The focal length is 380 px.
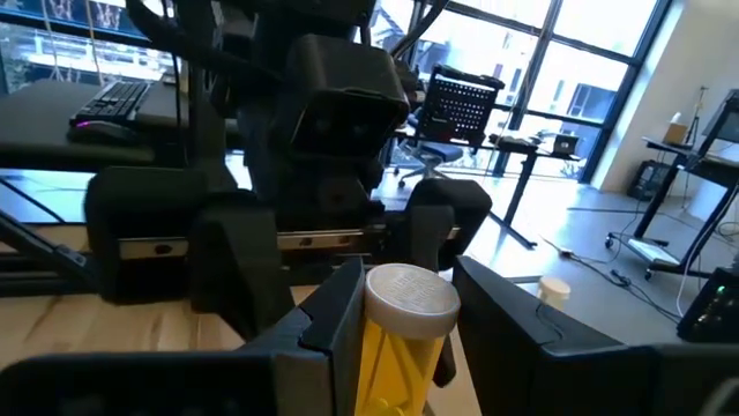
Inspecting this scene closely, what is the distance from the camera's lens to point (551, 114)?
4.562m

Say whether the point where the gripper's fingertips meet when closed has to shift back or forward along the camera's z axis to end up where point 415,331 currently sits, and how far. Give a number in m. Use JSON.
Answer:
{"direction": "back", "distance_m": 0.020}

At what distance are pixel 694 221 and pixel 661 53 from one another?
6.502 feet

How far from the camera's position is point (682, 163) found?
9.394 ft

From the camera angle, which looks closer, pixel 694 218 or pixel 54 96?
pixel 54 96

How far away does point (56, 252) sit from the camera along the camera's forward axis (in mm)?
451

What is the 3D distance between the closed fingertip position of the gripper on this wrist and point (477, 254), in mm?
2730

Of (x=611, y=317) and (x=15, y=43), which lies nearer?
(x=611, y=317)

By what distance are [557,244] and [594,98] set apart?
8.325 feet

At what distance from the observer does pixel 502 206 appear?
11.898 feet

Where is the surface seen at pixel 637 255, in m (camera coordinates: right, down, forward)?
(2.305, 0.426, 3.275)

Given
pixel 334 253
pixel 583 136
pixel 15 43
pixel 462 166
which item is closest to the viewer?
pixel 334 253

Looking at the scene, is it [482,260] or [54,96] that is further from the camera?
[482,260]

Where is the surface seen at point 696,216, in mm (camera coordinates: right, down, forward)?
(3537, 99, 4093)

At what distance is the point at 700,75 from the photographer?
4.516 meters

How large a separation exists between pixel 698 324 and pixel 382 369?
2.930m

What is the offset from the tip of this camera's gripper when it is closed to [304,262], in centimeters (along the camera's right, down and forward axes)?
(-4.6, 0.8, 7.4)

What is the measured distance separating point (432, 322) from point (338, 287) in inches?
0.95

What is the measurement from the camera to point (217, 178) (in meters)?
0.500

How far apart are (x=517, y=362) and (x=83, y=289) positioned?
582 mm

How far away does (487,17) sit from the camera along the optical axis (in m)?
3.761

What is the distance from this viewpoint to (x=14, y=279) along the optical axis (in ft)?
1.499

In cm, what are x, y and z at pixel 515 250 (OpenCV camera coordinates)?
(109.6, 33.6, 295.7)

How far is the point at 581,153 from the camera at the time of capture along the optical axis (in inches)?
196.49

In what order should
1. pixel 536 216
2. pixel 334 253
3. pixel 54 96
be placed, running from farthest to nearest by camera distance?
pixel 536 216 > pixel 54 96 > pixel 334 253

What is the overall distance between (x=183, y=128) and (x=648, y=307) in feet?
9.873

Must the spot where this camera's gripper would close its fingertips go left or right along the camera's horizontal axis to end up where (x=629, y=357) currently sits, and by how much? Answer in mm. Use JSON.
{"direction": "right", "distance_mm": 17}
